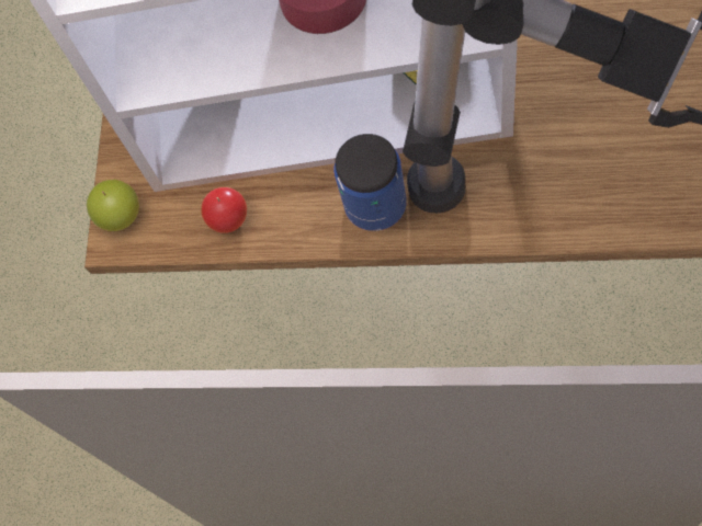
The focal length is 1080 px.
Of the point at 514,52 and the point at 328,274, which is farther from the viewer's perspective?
the point at 328,274

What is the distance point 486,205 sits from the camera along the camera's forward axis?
1482 millimetres

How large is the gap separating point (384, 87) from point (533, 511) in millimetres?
824

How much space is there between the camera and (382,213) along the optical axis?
1.43 meters

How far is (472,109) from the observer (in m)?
1.52

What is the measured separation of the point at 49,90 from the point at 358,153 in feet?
4.97

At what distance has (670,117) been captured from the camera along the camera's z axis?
44.36 inches

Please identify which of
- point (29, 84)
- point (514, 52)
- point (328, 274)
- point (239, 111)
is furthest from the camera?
point (29, 84)

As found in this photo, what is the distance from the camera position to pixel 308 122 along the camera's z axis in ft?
5.07

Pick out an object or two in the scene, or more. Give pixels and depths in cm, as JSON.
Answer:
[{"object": "jar", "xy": [370, 182], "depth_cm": 136.9}]

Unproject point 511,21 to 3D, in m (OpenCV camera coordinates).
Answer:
(0.158, -0.238, 1.071)

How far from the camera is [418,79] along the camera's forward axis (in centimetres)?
121.9

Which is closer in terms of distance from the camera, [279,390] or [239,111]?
[279,390]

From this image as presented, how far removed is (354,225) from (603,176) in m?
0.34

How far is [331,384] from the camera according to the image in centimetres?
118.5

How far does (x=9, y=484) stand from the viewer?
229.6 cm

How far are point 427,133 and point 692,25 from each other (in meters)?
0.34

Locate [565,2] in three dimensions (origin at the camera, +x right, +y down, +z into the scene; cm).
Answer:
(21.4, -26.1, 109.2)
